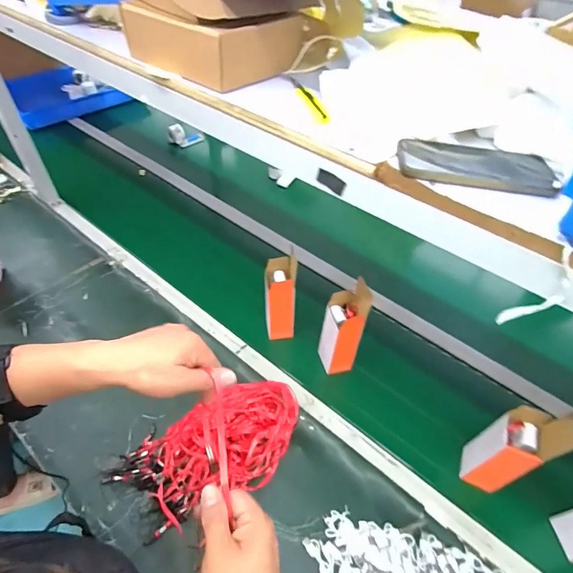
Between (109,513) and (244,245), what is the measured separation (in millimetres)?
807

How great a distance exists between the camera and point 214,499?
362 mm

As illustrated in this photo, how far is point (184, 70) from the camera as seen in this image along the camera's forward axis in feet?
1.862

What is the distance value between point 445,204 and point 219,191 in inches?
55.38

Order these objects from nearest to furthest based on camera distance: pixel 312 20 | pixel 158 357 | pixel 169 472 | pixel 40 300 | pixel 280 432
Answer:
pixel 158 357 < pixel 312 20 < pixel 169 472 < pixel 280 432 < pixel 40 300

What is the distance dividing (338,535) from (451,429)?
1.055 ft

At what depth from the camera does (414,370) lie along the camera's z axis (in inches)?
34.70

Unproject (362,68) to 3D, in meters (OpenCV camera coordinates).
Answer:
(0.100, -0.288, 0.518)

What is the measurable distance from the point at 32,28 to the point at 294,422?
90.7 centimetres

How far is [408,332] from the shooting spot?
35.95 inches

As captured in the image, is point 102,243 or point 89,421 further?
point 102,243

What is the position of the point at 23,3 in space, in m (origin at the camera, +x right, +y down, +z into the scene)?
(-0.547, -0.588, 0.807)

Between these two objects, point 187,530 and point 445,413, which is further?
point 445,413

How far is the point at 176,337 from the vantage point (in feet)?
1.378

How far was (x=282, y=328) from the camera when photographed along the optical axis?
86.0 cm

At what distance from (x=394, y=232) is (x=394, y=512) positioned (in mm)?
1116

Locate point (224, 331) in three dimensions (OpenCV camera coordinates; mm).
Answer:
(-151, 111, 930)

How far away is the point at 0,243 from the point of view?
1.127m

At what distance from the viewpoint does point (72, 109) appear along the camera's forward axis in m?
1.684

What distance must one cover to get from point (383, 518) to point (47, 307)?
88.2 cm

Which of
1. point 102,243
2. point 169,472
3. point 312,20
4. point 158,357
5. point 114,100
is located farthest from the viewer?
point 114,100

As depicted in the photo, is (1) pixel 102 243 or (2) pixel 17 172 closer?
(1) pixel 102 243

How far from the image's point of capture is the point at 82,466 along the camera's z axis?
69.6cm
